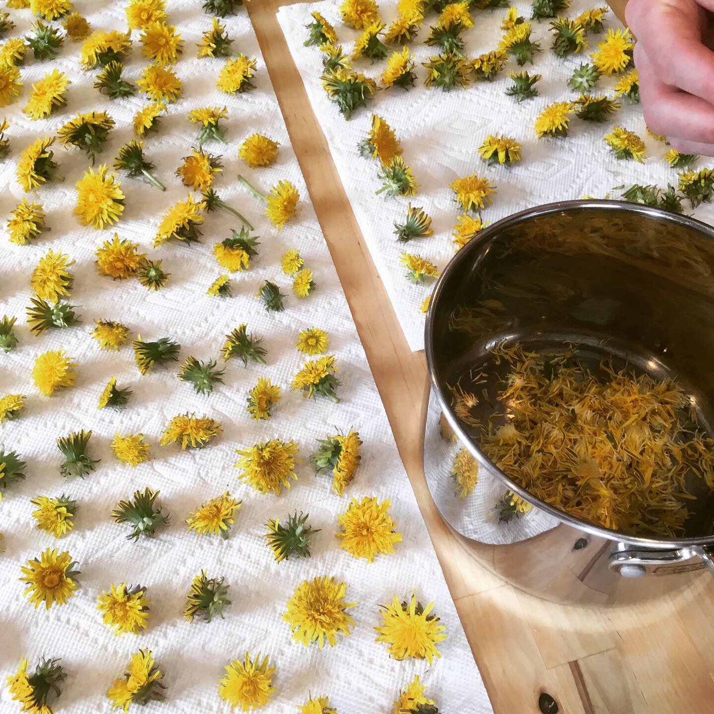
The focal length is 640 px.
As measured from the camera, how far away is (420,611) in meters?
0.50

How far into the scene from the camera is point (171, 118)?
73 centimetres

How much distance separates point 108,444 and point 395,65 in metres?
0.52

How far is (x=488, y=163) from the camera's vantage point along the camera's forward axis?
0.70 metres

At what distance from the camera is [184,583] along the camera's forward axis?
0.51 m

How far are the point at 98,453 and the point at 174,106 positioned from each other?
415 millimetres

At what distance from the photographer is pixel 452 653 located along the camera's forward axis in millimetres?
484

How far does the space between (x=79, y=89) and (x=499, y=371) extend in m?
0.58

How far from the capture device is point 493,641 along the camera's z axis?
1.61 ft

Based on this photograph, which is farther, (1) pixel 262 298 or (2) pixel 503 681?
(1) pixel 262 298

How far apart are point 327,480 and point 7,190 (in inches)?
18.4

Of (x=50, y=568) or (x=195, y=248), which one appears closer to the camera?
(x=50, y=568)

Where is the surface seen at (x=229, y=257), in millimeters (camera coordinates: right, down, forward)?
(-126, -99, 630)

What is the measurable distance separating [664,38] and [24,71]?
0.71 m

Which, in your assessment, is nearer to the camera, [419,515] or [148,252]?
[419,515]

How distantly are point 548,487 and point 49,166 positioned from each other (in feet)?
1.96

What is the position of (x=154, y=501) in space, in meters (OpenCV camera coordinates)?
(-0.17, 0.12, 0.54)

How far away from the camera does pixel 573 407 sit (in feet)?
1.83

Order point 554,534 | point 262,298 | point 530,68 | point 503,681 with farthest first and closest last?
point 530,68
point 262,298
point 503,681
point 554,534

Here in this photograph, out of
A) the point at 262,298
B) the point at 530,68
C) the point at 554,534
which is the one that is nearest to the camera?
the point at 554,534

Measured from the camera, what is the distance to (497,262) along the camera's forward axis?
51 cm

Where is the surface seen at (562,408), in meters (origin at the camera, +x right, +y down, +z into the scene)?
(0.18, 0.05, 0.56)

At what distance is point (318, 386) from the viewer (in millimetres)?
571
